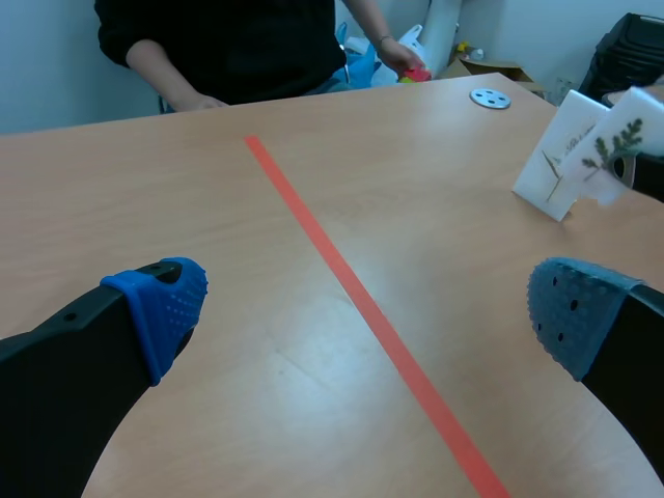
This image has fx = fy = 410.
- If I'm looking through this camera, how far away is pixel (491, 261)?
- 46.2 centimeters.
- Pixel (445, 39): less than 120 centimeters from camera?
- No.
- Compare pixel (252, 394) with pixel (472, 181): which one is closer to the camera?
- Pixel (252, 394).
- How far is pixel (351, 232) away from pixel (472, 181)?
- 21.8 centimeters.
